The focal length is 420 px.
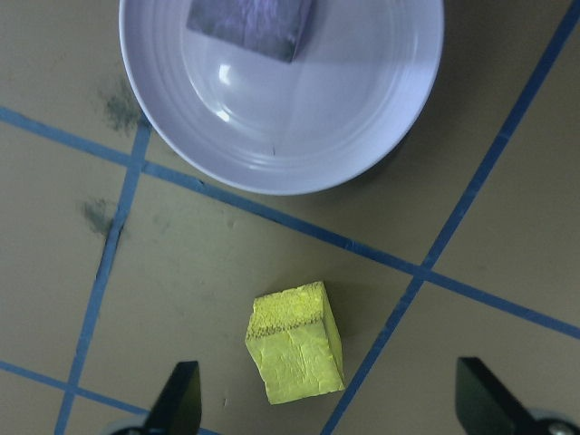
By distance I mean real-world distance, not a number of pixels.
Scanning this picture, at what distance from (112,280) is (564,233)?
1.197 ft

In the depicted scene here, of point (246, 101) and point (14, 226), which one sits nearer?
point (246, 101)

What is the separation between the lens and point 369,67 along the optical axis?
28.3 centimetres

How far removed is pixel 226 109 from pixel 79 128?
111 mm

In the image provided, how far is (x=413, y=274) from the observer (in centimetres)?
34.0

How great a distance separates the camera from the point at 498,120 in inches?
11.68

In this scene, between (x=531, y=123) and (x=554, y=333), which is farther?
(x=554, y=333)

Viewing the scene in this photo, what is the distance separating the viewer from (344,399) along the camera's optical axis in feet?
1.273

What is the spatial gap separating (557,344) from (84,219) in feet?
1.344

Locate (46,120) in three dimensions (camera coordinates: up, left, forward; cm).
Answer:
(6.9, 18.2, 30.6)

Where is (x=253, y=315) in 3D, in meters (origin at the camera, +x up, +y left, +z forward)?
(-0.079, 0.033, 0.328)

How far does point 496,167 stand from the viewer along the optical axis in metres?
0.308

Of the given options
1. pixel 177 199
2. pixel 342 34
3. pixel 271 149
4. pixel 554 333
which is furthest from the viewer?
pixel 554 333

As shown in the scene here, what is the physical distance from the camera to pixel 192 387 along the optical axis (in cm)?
13.5

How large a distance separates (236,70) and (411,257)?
19.5cm

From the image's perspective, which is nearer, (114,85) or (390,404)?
(114,85)

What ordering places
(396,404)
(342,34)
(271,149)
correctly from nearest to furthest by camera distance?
(342,34) → (271,149) → (396,404)

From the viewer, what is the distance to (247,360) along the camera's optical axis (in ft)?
1.232

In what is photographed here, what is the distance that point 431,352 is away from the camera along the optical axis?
1.203 ft

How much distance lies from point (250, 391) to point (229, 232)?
15.9cm

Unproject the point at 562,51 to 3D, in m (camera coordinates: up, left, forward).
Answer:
(0.110, -0.180, 0.280)

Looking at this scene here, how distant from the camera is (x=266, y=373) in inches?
12.07

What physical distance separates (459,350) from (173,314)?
25.1 cm
